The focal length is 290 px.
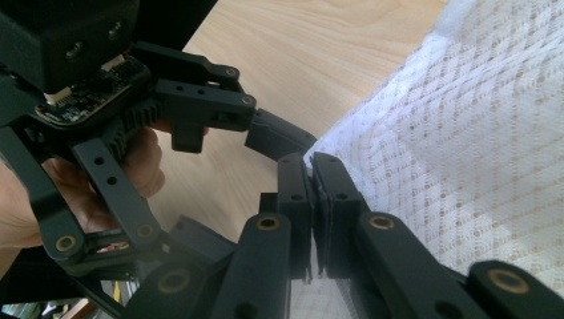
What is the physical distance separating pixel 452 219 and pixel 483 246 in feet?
0.048

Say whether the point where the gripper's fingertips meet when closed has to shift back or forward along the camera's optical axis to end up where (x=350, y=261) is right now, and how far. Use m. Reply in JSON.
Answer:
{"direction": "back", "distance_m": 0.034}

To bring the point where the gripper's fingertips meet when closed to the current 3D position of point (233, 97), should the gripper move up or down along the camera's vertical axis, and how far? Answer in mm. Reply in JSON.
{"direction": "up", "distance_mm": 37}

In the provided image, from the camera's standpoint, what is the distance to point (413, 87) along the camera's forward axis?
147mm

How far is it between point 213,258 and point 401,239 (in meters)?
0.062

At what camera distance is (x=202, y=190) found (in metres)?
0.243

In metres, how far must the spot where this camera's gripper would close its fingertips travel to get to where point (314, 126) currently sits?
0.087

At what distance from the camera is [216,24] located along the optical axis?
1.090ft

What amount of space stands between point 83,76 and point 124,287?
5.222 feet

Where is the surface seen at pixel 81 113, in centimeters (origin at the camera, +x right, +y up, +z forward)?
(-8.1, 1.9, 11.7)

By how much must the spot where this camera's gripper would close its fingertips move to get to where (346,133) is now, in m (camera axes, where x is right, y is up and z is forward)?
(0.024, 0.020, 0.035)

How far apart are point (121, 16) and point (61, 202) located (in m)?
0.082

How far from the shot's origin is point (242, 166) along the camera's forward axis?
0.223 metres

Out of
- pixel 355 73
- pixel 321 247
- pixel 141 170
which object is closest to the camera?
pixel 321 247

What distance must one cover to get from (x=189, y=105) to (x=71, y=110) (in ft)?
0.157

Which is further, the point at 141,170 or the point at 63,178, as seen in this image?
the point at 141,170

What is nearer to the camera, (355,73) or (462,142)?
(462,142)

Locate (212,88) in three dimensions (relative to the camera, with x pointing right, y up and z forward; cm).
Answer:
(-3.9, 3.9, 16.1)

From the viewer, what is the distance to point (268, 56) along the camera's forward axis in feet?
0.824

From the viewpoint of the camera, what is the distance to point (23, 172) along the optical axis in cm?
9.9

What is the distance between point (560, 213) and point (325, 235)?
8.8 centimetres

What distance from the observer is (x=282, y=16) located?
258 mm

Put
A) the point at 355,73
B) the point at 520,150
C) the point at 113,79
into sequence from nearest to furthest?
1. the point at 520,150
2. the point at 113,79
3. the point at 355,73

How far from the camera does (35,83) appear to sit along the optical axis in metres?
0.111

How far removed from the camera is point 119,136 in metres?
0.127

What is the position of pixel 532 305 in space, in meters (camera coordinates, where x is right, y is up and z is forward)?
(0.041, -0.024, 0.047)

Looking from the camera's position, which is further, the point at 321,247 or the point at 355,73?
the point at 355,73
